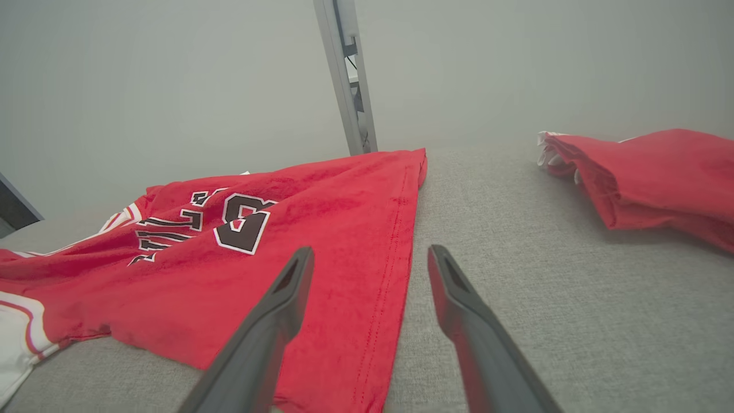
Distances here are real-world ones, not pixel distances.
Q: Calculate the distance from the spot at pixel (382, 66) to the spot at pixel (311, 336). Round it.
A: The distance is about 0.58 m.
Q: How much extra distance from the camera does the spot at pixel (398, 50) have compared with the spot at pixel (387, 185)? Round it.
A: It's 0.29 m deeper.
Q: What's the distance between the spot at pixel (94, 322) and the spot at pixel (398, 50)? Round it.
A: About 0.62 m.
